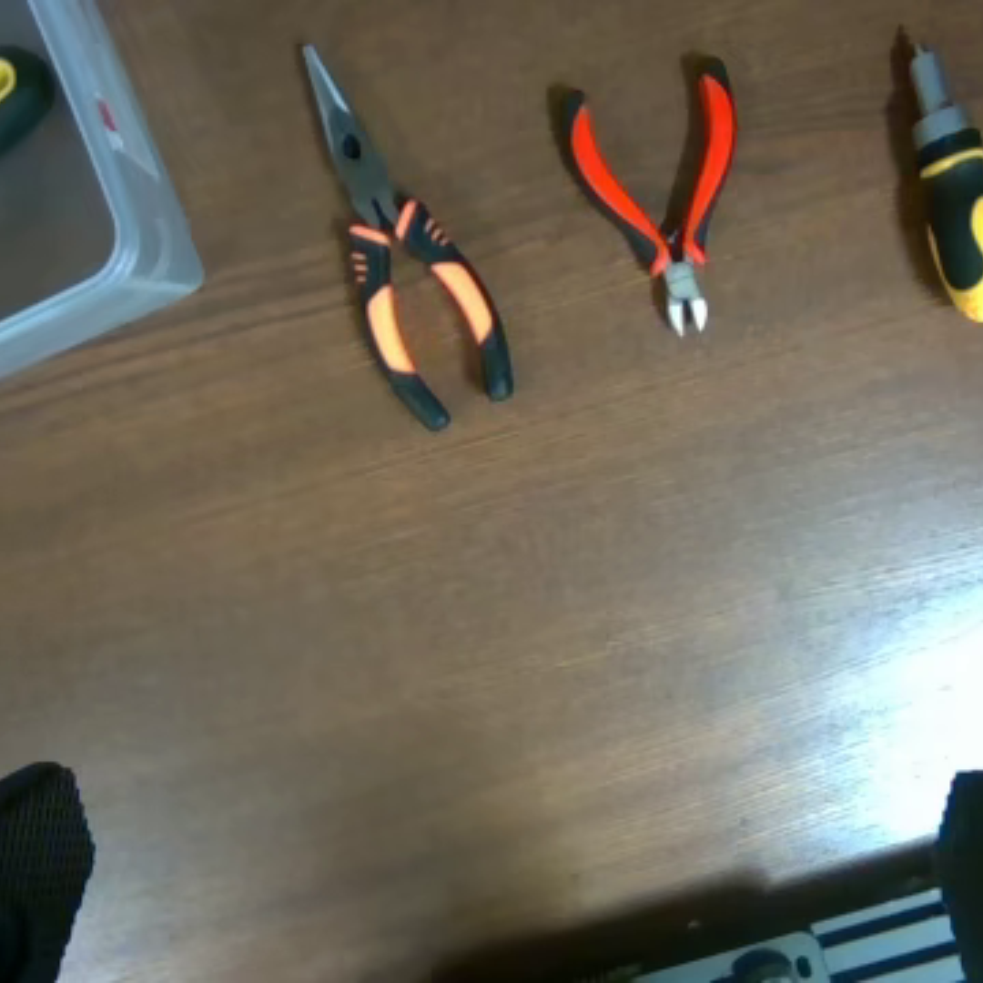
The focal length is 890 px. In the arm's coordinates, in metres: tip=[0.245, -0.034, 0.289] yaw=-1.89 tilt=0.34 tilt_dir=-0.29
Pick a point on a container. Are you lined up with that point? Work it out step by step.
Container: pixel (47, 255)
Spot straight below the gripper: (522, 509)
Error right in the picture ≈ -0.208 m
Error up in the picture ≈ 0.111 m
Picture right, in the arm's axes = (cos(yaw), sin(yaw)) = (cos(-1.89), sin(-1.89)) = (-0.314, -0.949)
Picture up, in the arm's axes = (-sin(yaw), cos(yaw)) = (0.949, -0.314)
Move = error right * picture right + error up * picture up = -0.208 * (-0.314, -0.949) + 0.111 * (0.949, -0.314) = (0.171, 0.163) m
New position = tip + move = (0.245, -0.034) + (0.171, 0.163) = (0.416, 0.129) m
Length of the move = sqrt(0.171^2 + 0.163^2) = 0.236 m
Lined up (within 0.02 m)? 0.236 >= 0.02, so no
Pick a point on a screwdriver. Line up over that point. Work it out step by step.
Screwdriver: pixel (976, 258)
Spot straight below the gripper: (522, 509)
Error right in the picture ≈ 0.183 m
Error up in the picture ≈ 0.107 m
Picture right, in the arm's axes = (cos(yaw), sin(yaw)) = (cos(-1.89), sin(-1.89)) = (-0.314, -0.949)
Picture up, in the arm's axes = (-sin(yaw), cos(yaw)) = (0.949, -0.314)
Move = error right * picture right + error up * picture up = 0.183 * (-0.314, -0.949) + 0.107 * (0.949, -0.314) = (0.044, -0.207) m
New position = tip + move = (0.245, -0.034) + (0.044, -0.207) = (0.289, -0.241) m
Length of the move = sqrt(0.044^2 + (-0.207)^2) = 0.212 m
Lined up already (within 0.02 m)? 0.212 >= 0.02, so no
